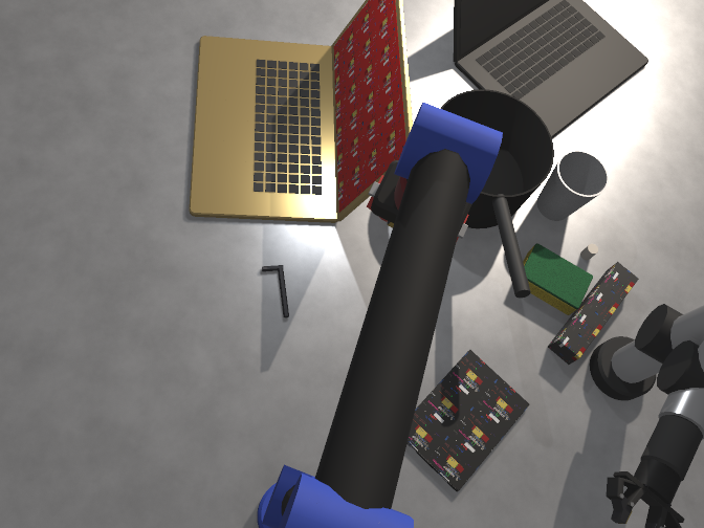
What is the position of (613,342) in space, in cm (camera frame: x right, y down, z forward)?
(40.5, 12.1, 111.7)

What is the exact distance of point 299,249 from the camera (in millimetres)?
1125

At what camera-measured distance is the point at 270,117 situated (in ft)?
3.93

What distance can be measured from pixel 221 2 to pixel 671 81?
0.87 meters

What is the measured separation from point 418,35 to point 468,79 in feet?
0.42

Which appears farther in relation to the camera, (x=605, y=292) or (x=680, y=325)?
(x=605, y=292)

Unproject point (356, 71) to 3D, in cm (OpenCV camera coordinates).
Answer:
(0.8, -31.5, 116.9)

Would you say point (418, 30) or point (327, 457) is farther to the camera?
point (418, 30)

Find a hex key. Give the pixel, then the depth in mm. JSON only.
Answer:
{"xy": [282, 286], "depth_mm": 1087}

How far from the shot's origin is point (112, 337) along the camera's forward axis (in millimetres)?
1018

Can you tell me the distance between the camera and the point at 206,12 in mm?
1281

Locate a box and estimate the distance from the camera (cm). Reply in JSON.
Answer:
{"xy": [593, 313], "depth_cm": 112.6}

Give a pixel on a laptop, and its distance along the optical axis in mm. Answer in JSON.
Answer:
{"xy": [300, 121], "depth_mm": 1206}

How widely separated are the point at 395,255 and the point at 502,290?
64.3 centimetres

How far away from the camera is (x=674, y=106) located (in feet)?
4.53

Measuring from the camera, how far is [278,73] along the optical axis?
4.060 ft

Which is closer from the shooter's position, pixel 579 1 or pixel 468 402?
pixel 468 402

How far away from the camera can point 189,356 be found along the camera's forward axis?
1027 millimetres

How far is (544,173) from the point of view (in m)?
1.15

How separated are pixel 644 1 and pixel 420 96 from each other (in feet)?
1.86
